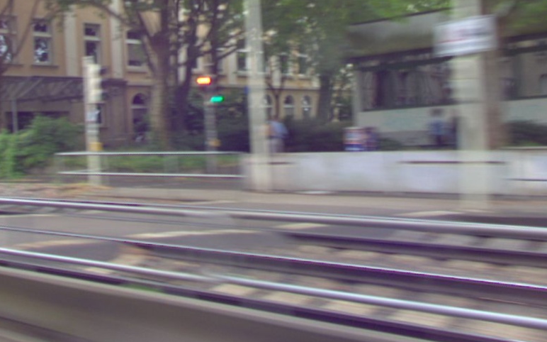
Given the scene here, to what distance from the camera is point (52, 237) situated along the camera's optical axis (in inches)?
220

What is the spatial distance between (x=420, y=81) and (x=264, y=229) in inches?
942

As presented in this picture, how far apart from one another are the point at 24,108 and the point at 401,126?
19550 mm

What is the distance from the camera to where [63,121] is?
42.1 metres

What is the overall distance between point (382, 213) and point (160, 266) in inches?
223

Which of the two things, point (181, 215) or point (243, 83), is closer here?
point (181, 215)

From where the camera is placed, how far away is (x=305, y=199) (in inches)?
572

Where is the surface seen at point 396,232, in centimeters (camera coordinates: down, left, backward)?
(89, -181, -1103)

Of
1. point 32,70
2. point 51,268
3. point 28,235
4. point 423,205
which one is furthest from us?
point 32,70

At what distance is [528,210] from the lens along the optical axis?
493 inches

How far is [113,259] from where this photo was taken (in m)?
9.43

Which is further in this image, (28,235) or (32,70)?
(32,70)

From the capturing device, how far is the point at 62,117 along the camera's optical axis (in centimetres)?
4206

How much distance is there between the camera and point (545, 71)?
26.1 m

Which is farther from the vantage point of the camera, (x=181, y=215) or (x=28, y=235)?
(x=181, y=215)

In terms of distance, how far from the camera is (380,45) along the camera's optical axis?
2793 centimetres

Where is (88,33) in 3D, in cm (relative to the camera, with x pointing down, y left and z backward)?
(-855, 1188, -4399)

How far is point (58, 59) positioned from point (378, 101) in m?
21.5

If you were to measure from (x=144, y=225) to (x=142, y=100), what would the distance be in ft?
116

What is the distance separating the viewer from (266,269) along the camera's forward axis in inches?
368

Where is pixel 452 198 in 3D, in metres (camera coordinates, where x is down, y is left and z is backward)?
(0.46, -3.09, -13.03)

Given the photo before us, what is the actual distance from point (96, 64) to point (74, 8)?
3342 centimetres

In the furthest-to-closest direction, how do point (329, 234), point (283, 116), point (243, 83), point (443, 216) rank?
1. point (283, 116)
2. point (243, 83)
3. point (443, 216)
4. point (329, 234)
